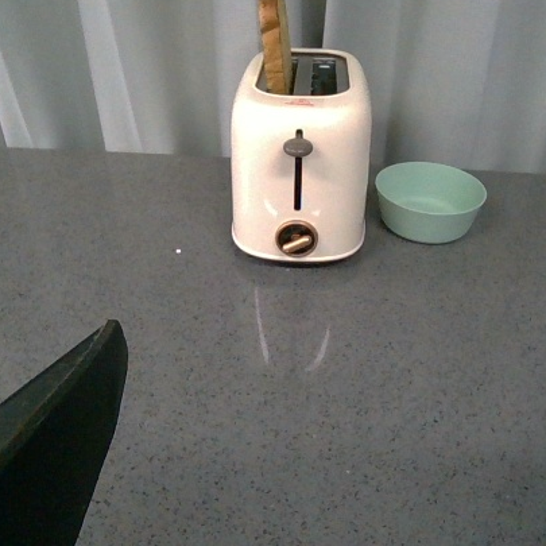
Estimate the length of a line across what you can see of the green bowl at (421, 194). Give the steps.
Actual size: about 11.2 cm
Opposite edges: (379, 202), (483, 202)
Size in pixels = 483 - 379 = 104 px
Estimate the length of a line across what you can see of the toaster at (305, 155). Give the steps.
Actual size: about 12.4 cm
Opposite edges: (231, 155), (368, 155)
Size in pixels = 368 - 231 = 137 px
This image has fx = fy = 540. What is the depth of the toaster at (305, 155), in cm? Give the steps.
Distance from the camera = focal length * actual size / size in pixels = 540 * 12.4 / 137 = 48.9 cm
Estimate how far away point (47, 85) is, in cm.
74.0
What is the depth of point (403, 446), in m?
0.363
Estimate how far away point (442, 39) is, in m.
0.656
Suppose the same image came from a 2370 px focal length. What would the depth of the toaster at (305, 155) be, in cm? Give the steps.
Distance from the camera = focal length * actual size / size in pixels = 2370 * 12.4 / 137 = 214.5 cm
